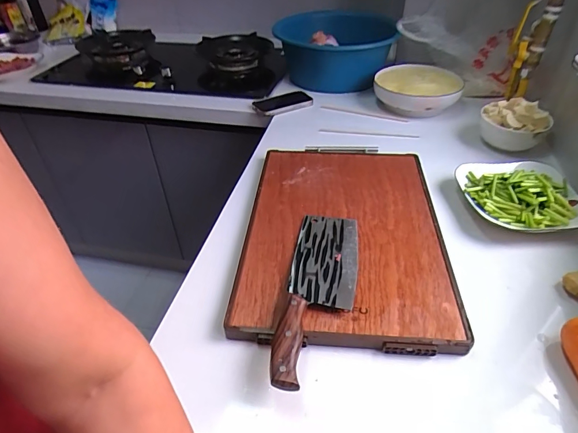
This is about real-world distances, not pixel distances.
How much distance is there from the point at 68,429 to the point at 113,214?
1284 millimetres

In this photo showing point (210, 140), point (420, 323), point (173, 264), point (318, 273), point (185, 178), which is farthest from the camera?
point (173, 264)

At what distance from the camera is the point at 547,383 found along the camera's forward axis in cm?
43.4

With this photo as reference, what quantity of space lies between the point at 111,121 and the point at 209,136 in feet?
1.051

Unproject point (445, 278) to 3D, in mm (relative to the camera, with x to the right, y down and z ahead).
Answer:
(212, 84, 523)

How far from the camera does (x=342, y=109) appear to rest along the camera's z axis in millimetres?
963

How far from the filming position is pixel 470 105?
0.972 metres

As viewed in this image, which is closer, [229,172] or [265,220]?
[265,220]

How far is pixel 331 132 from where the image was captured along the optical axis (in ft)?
2.910

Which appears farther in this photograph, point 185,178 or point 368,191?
point 185,178

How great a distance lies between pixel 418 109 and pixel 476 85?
211 millimetres

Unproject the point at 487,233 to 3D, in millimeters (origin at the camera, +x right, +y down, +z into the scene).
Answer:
(317, 27, 617)

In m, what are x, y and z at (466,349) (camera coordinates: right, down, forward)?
(0.208, 0.157, 0.454)

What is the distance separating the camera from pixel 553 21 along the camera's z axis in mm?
736

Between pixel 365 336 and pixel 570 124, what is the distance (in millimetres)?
723

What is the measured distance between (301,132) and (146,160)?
0.583 meters

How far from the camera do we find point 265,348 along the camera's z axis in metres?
0.473

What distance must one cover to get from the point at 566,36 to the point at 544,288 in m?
0.543

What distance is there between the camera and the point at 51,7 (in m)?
1.554

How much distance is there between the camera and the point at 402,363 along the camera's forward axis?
45.7 centimetres

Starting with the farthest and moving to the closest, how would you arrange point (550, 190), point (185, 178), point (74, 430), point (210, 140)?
1. point (185, 178)
2. point (210, 140)
3. point (550, 190)
4. point (74, 430)

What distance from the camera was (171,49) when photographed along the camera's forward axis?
1.298m

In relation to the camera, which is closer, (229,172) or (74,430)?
(74,430)
